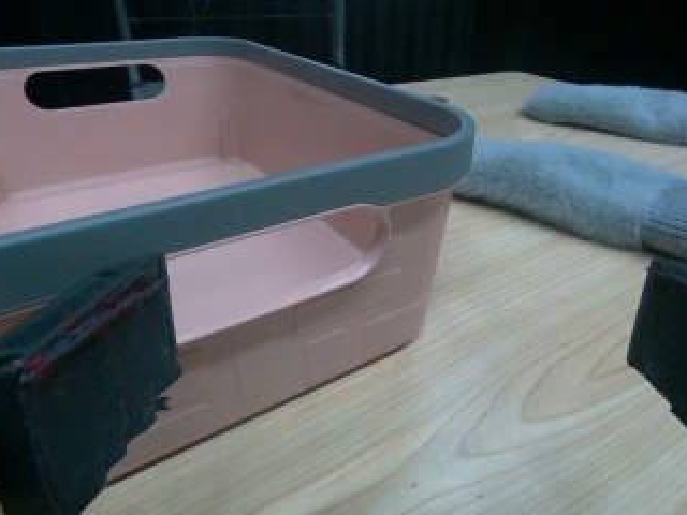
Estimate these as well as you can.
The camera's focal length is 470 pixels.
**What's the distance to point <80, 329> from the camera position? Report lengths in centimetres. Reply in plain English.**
Point <80, 329> lies at roughly 6.2 centimetres from the camera.

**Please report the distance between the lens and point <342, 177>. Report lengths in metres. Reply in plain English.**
Seen from the camera, point <342, 177> lies at a depth of 0.126 metres.

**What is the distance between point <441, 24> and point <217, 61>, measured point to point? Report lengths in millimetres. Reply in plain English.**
Point <217, 61> lies at a distance from point <441, 24> of about 2092 millimetres.

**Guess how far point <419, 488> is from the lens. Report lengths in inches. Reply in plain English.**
From the lens, point <419, 488> is about 5.6 inches away.

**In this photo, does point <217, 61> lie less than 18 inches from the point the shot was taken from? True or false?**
True

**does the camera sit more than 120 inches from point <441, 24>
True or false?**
False

